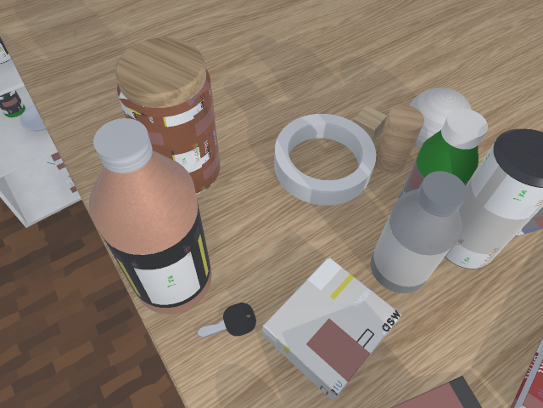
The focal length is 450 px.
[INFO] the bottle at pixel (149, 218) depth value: 10.8 inches
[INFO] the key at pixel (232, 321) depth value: 15.0 inches
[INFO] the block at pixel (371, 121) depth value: 18.9 inches
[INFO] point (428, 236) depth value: 12.9 inches
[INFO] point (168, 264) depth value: 12.4 inches
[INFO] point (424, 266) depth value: 14.1 inches
